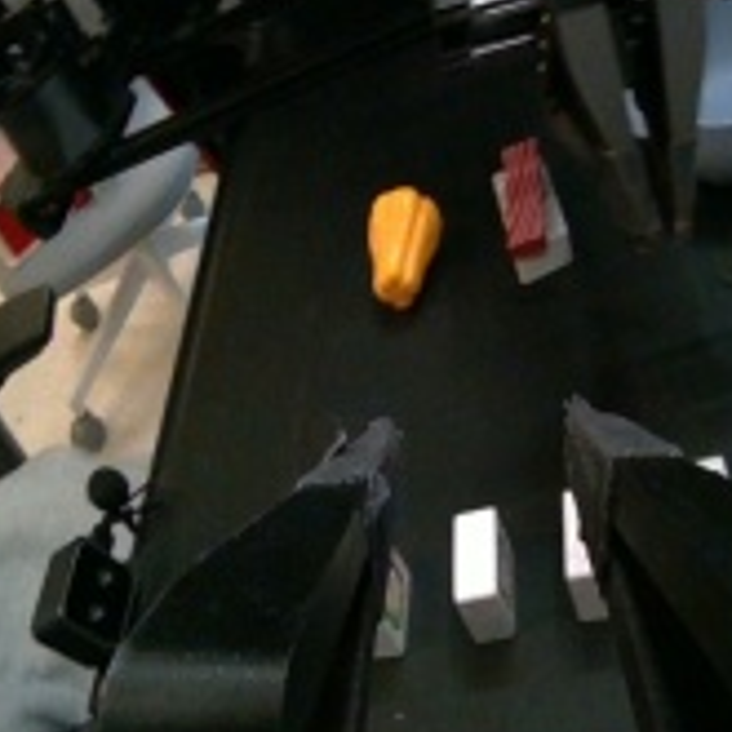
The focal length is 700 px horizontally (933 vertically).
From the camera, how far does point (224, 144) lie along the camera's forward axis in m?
0.74

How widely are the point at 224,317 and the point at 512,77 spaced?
28.4 cm

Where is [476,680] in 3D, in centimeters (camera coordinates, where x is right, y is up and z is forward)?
(5.2, -11.1, 32.2)

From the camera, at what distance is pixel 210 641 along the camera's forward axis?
0.08 metres

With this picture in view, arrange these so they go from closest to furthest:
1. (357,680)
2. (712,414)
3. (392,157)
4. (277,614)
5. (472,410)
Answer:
1. (277,614)
2. (357,680)
3. (712,414)
4. (472,410)
5. (392,157)

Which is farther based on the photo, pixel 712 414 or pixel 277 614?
pixel 712 414

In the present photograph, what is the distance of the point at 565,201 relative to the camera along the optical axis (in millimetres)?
474

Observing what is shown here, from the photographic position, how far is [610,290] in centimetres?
41.5

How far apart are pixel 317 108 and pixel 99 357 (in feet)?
2.56

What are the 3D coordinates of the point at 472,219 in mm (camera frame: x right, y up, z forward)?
(78, 80, 505)

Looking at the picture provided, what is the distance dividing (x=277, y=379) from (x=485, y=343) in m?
0.15

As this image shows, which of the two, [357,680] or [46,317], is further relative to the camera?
[46,317]

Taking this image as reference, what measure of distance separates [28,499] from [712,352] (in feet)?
1.83

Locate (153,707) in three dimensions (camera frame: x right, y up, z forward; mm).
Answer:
(-22, -26, 74)

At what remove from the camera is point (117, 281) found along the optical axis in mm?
1382

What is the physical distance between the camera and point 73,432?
123.1 cm

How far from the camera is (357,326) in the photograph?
1.620ft

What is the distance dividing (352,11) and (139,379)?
739 millimetres

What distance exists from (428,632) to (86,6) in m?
0.71

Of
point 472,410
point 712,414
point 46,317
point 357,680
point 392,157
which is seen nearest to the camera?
point 357,680

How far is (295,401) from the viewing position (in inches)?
18.82

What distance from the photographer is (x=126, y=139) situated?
2.361ft

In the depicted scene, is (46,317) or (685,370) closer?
(685,370)
